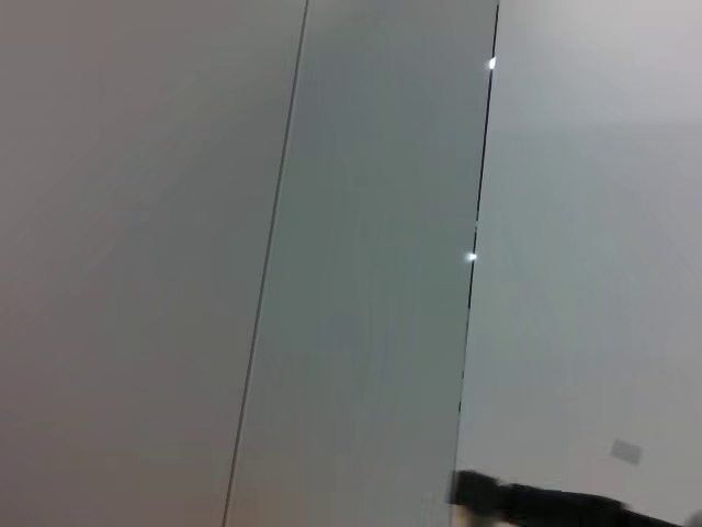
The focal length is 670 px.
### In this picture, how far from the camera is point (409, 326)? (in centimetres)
About 75 cm from the camera.

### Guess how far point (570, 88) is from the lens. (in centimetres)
It's roughly 89 cm from the lens.

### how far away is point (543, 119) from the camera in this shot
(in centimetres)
Close to 90 cm.

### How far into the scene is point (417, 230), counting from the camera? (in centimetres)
Close to 77 cm.

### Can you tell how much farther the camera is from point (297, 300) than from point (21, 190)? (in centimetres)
My estimate is 20 cm.

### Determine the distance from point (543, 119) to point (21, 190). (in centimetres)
Straight line: 70 cm.

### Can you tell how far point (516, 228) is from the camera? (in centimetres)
The depth is 88 cm.

